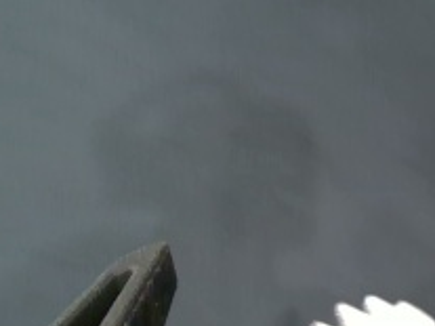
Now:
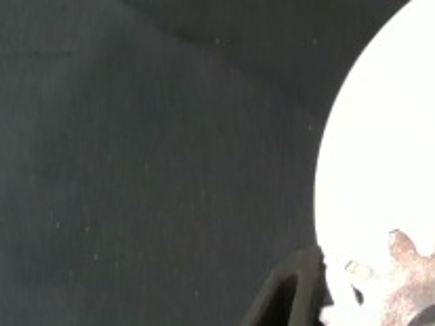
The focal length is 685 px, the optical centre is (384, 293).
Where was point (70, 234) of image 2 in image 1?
out of view
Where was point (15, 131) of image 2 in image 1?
[399, 130]
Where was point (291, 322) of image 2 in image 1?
on the gripper
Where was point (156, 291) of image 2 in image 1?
out of view
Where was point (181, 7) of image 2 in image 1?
out of view
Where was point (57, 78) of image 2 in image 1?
out of view
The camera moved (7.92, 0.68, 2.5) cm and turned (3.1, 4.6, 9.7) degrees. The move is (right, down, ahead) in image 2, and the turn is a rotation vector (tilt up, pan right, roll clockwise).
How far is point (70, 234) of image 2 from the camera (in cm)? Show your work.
Same point in image 1: out of view, so can't triangulate
Estimated depth ≈ 17.7 cm
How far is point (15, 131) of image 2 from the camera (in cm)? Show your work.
Same point in image 1: (399, 130)
Lens distortion: small
Corrected for the turn = (399, 130) rotated by (-3.1, -4.6, -9.7) degrees = (320, 173)
Parallax in x = 320 − 15 = 305 px
Pixels from centre = 320 − 384 = -64 px
Depth = (focal length × move right − pixels from centre × move ahead) / parallax = (685 × 7.92 − (-64) × 2.5) / 305 = (5425.2 − (-160)) / 305 = 5585.2 / 305 = 18.3 cm
